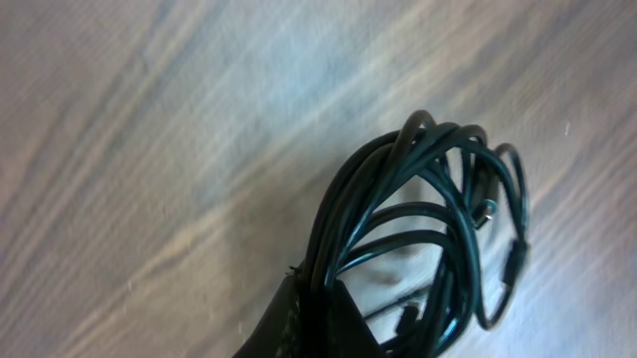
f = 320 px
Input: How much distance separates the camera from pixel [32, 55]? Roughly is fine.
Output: Roughly 9 inches.
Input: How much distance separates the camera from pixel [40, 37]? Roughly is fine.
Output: Roughly 9 inches.
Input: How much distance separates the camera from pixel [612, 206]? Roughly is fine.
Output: Roughly 10 inches.
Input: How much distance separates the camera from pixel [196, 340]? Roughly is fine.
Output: Roughly 10 inches.
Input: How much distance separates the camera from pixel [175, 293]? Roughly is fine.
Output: Roughly 10 inches.
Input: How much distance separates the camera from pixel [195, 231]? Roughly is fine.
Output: Roughly 9 inches.
